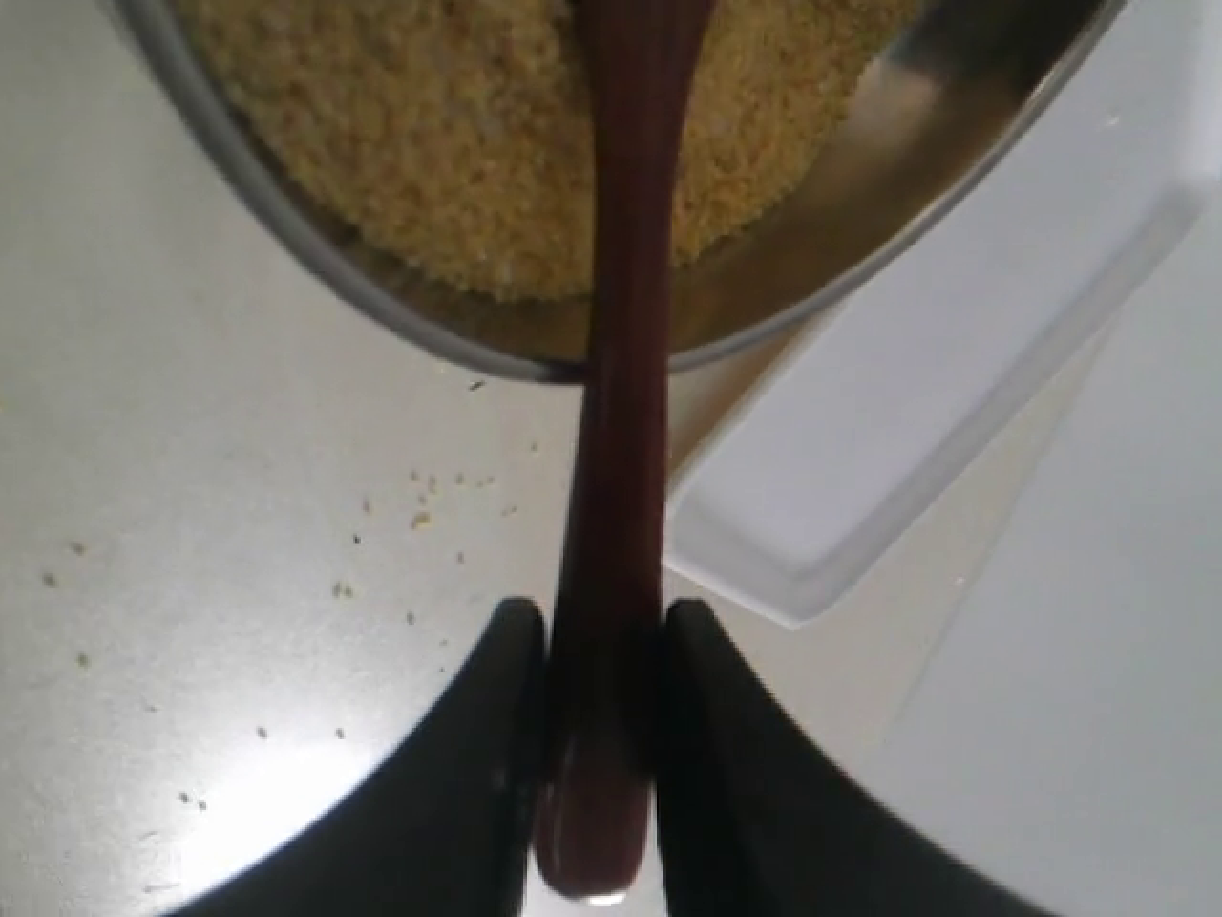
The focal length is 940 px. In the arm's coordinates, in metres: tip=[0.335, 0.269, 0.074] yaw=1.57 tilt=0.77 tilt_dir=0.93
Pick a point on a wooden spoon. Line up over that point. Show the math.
Wooden spoon: at (642, 42)
Going straight down, the gripper lands at: (318, 336)
Error right in the picture ≈ 0.024 m
Error up in the picture ≈ 0.065 m
Picture right, in the arm's axes = (cos(yaw), sin(yaw)) = (cos(1.57), sin(1.57)) = (0.001, 1.000)
Picture up, in the arm's axes = (-sin(yaw), cos(yaw)) = (-1.000, 0.001)
Move = error right * picture right + error up * picture up = 0.024 * (0.001, 1.000) + 0.065 * (-1.000, 0.001) = (-0.065, 0.024) m
New position = tip + move = (0.335, 0.269) + (-0.065, 0.024) = (0.270, 0.293) m
Distance to move = sqrt((-0.065)^2 + 0.024^2) = 0.069 m
Lined up already (within 0.02 m)? 0.069 >= 0.02, so no
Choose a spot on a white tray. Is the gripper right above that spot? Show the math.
White tray: at (881, 405)
Going straight down, the gripper lands at: (318, 336)
Error right in the picture ≈ 0.191 m
Error up in the picture ≈ -0.126 m
Picture right, in the arm's axes = (cos(yaw), sin(yaw)) = (cos(1.57), sin(1.57)) = (0.001, 1.000)
Picture up, in the arm's axes = (-sin(yaw), cos(yaw)) = (-1.000, 0.001)
Move = error right * picture right + error up * picture up = 0.191 * (0.001, 1.000) + (-0.126) * (-1.000, 0.001) = (0.126, 0.191) m
New position = tip + move = (0.335, 0.269) + (0.126, 0.191) = (0.461, 0.460) m
Distance to move = sqrt(0.126^2 + 0.191^2) = 0.229 m
Lined up (within 0.02 m)? 0.229 >= 0.02, so no
